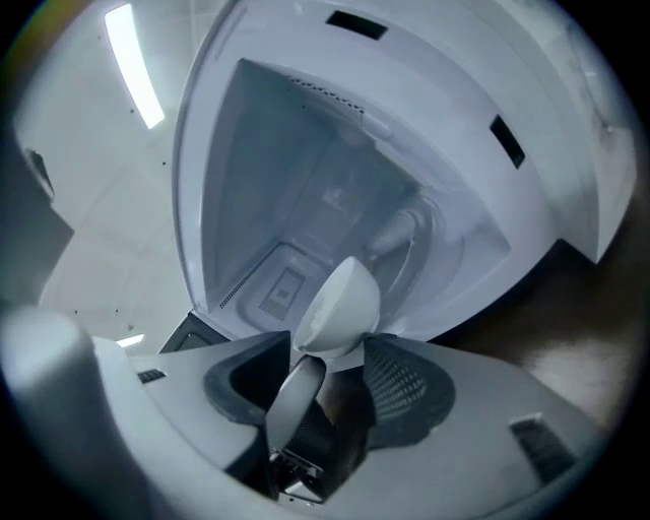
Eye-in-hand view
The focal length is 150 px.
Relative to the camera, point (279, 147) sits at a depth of 13.1 cm.
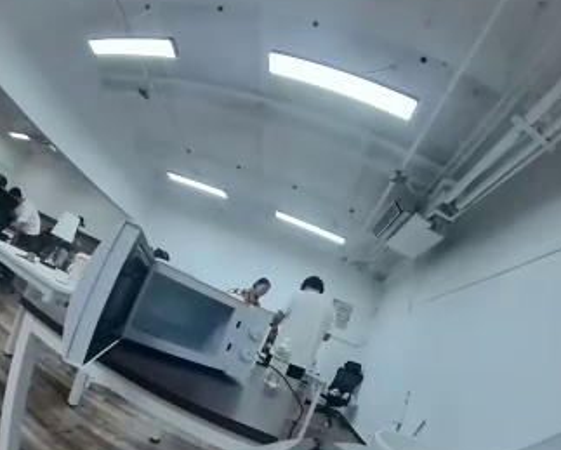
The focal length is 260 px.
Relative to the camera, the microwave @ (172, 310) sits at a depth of 73.6 cm.
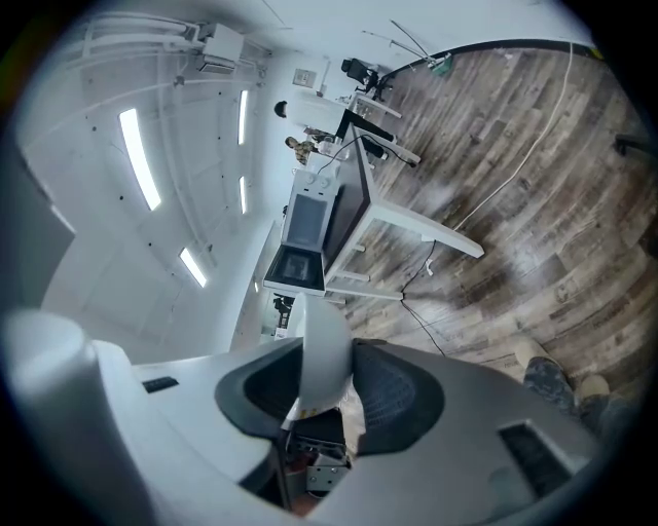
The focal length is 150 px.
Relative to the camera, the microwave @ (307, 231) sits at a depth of 87.2 cm.
